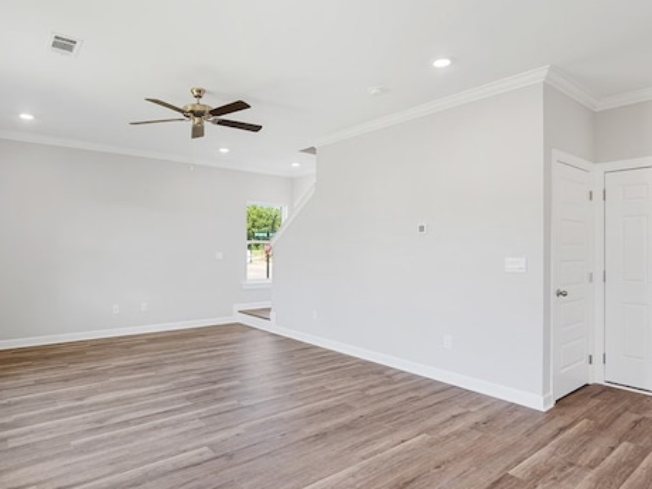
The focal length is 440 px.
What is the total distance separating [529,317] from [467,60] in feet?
6.99

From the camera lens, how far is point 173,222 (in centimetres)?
678

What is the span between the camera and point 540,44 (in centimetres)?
317

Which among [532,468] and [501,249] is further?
[501,249]

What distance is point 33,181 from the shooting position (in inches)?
219

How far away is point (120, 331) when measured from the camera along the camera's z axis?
20.5 feet

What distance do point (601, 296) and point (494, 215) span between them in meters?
1.42

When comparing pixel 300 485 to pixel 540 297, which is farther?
pixel 540 297

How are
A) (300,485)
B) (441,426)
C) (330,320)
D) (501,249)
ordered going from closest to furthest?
(300,485) < (441,426) < (501,249) < (330,320)

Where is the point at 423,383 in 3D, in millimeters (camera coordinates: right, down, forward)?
(929, 1341, 4266)

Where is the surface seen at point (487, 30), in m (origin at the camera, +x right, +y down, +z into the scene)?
(1.06, -1.41, 2.95)

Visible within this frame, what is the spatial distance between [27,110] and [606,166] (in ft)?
19.3

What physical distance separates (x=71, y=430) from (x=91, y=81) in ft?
9.37

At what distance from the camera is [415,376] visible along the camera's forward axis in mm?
4491

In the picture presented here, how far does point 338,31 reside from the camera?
116 inches

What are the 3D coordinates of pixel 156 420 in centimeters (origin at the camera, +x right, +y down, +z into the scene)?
(-129, 133, 324)

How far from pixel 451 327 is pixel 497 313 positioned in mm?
488

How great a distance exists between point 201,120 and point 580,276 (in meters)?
3.75

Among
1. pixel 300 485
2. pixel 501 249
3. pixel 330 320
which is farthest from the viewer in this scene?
pixel 330 320

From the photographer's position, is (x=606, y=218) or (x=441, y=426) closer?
(x=441, y=426)

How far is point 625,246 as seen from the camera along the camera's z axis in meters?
4.24

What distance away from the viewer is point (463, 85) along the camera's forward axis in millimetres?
3935

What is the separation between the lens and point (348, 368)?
4.76m
